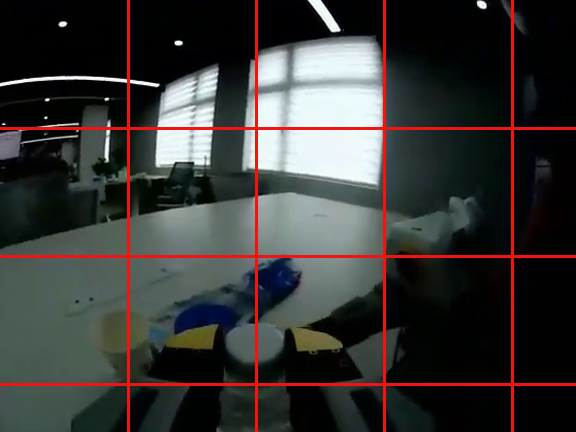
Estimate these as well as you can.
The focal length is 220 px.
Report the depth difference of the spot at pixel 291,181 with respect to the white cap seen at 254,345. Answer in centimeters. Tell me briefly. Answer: Roughly 240 cm.
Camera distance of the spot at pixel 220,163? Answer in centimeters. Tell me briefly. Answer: I'd say 301 cm.
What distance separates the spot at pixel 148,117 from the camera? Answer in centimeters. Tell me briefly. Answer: 390 cm from the camera.
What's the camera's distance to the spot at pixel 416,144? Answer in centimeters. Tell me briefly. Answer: Depth: 175 cm.
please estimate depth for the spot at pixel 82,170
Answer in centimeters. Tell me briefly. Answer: The camera is 329 cm from the spot at pixel 82,170.
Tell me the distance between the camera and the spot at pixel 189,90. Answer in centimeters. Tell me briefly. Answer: Estimated at 317 cm.
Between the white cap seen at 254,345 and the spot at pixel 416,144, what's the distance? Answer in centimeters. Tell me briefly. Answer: That's roughly 219 cm.
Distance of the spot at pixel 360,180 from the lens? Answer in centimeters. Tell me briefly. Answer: 213 cm, roughly.
